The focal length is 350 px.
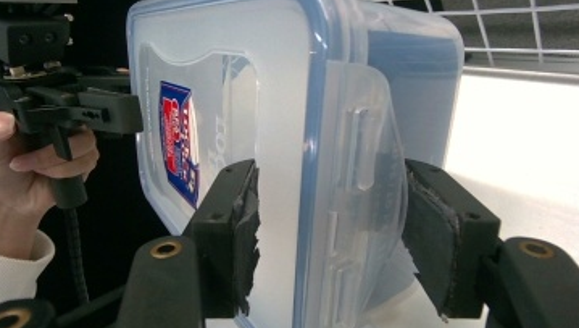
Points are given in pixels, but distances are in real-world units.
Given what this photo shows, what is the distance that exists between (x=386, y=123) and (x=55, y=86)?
264 millimetres

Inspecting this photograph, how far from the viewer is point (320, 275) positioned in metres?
0.09

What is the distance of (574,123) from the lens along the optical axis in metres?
0.33

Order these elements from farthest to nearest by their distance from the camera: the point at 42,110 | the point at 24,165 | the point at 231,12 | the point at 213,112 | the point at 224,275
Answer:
1. the point at 24,165
2. the point at 42,110
3. the point at 213,112
4. the point at 231,12
5. the point at 224,275

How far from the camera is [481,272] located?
0.220 ft

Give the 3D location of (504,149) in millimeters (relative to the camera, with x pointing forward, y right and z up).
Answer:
(355, 222, 15)

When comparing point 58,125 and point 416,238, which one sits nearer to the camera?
point 416,238

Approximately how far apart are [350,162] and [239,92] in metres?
0.05

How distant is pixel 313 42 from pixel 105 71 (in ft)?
0.85

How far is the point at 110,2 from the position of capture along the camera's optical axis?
1020mm

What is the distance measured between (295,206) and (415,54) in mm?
56

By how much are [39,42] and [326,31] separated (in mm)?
272

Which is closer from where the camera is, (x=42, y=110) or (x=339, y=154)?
(x=339, y=154)

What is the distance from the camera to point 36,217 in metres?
0.32

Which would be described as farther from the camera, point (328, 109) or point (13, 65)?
point (13, 65)

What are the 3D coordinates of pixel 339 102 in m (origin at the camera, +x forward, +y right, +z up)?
(0.076, 0.011, 0.013)

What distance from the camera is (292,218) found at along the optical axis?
9.1 centimetres

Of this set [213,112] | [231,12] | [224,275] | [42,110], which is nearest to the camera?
[224,275]

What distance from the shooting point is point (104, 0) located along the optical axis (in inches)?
39.82

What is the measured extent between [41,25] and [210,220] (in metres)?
0.28

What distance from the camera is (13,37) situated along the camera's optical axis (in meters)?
0.24

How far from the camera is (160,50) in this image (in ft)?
0.66

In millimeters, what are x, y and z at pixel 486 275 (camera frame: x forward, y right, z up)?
(66, 38, -21)
